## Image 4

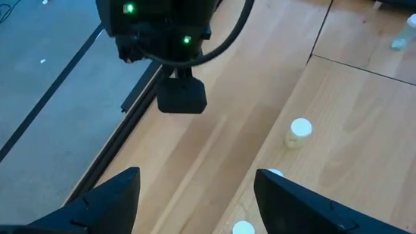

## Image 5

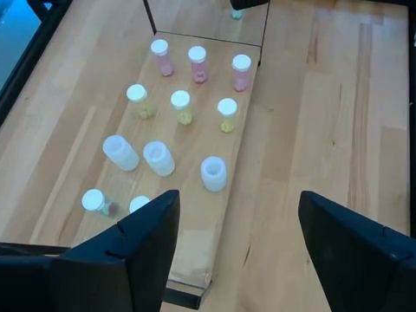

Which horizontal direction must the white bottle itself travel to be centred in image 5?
Right.
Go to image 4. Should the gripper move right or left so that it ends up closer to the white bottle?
Right.
